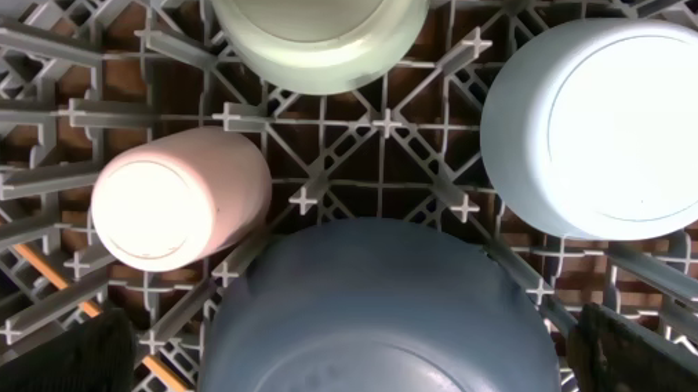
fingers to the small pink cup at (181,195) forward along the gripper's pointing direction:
10.3 cm
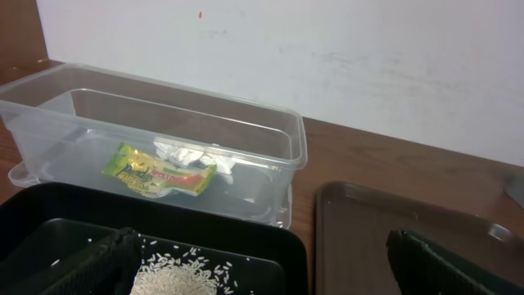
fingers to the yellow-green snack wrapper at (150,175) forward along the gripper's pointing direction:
16.9 cm
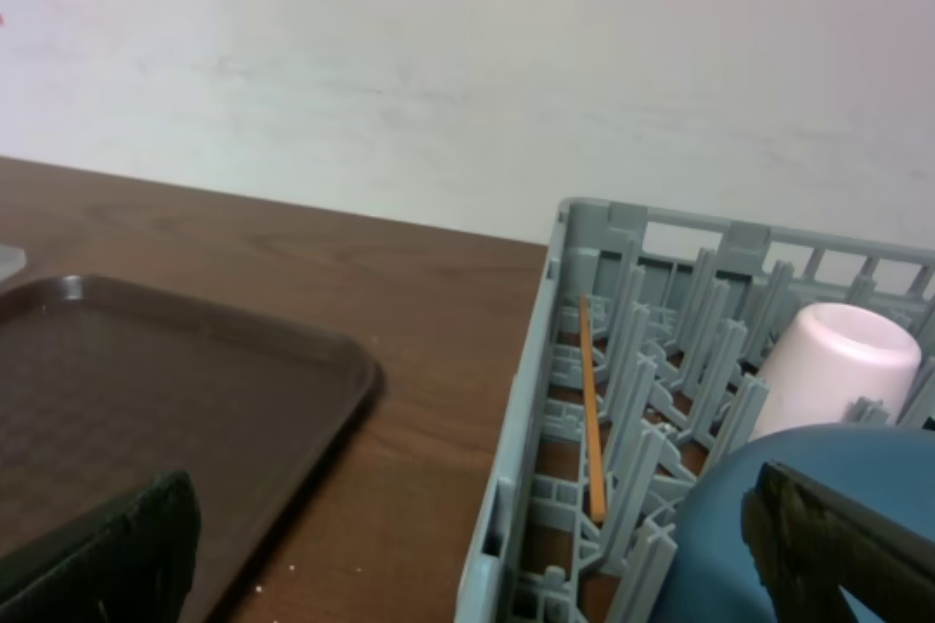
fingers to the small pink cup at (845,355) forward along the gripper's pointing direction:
16.7 cm
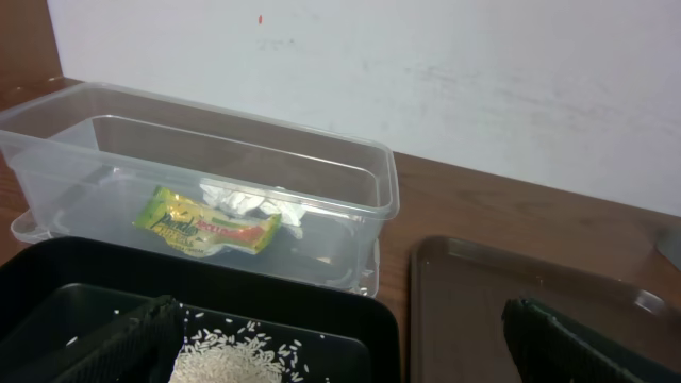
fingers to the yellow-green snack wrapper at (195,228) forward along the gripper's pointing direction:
16.9 cm
